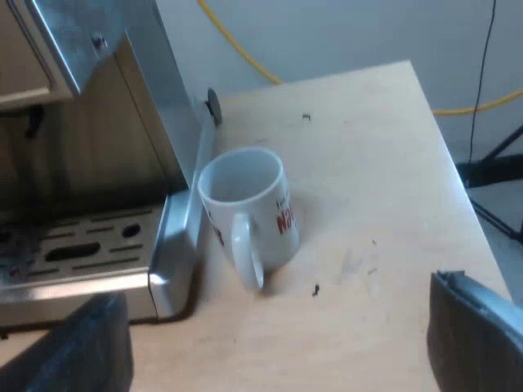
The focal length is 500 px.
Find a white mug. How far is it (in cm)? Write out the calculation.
Location: (242, 185)
Endpoints: (231, 151), (274, 268)
Apparent span = √((274 - 231)² + (268 - 151)²) = 125 px
Actual span ≈ 12.3 cm
Distance = focal length · actual span / apparent span = 500 · 12.3 / 125 = 49.2 cm
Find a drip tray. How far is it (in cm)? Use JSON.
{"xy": [99, 245], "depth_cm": 48.9}
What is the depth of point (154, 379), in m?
0.431
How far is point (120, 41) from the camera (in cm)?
43.5
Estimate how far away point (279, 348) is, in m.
0.429
